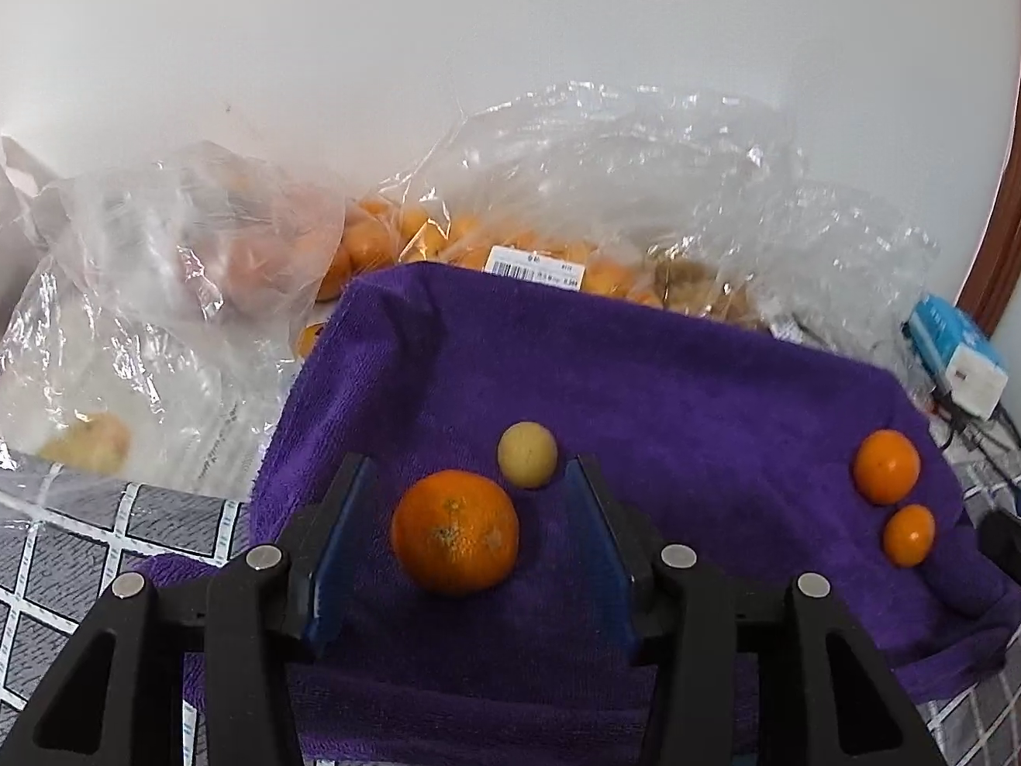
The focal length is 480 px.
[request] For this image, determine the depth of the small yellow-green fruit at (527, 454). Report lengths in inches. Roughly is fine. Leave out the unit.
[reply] 7
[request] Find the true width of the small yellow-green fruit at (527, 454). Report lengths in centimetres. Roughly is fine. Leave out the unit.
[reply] 2
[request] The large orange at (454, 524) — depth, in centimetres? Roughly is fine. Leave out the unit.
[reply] 13
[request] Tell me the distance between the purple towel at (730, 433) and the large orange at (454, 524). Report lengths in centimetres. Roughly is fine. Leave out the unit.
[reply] 16
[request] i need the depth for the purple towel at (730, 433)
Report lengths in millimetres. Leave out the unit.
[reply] 218
